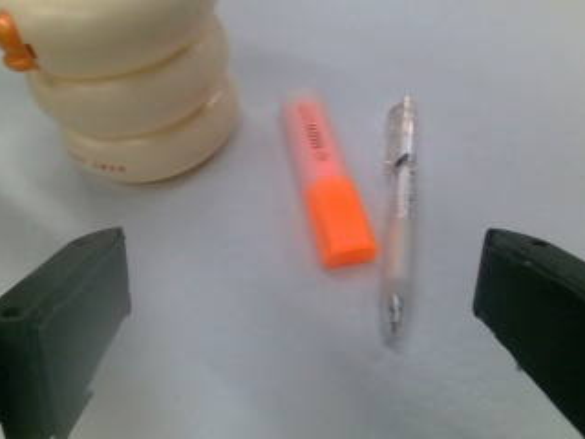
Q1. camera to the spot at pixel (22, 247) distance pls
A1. About 189 millimeters from the camera.

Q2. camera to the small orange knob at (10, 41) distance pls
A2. About 142 millimeters from the camera.

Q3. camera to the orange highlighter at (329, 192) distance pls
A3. About 184 millimeters from the camera.

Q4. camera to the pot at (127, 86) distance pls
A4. About 164 millimeters from the camera.

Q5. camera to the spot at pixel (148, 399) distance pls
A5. About 144 millimeters from the camera.

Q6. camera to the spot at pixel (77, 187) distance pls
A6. About 213 millimeters from the camera.

